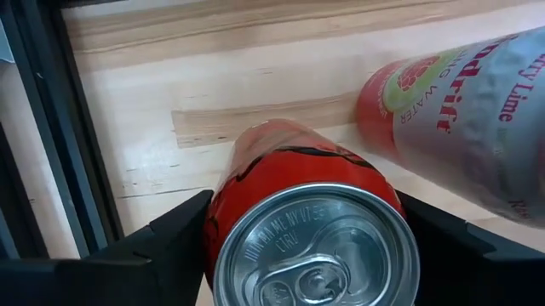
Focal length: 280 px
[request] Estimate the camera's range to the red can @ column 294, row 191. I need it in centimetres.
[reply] 7.0
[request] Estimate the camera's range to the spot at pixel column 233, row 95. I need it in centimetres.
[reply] 17.4
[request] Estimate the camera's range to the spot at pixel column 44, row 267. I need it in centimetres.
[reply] 3.5
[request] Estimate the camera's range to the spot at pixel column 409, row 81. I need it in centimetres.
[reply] 12.2
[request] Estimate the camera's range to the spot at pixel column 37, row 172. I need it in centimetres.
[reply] 17.3
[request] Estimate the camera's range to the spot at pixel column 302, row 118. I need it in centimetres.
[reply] 18.0
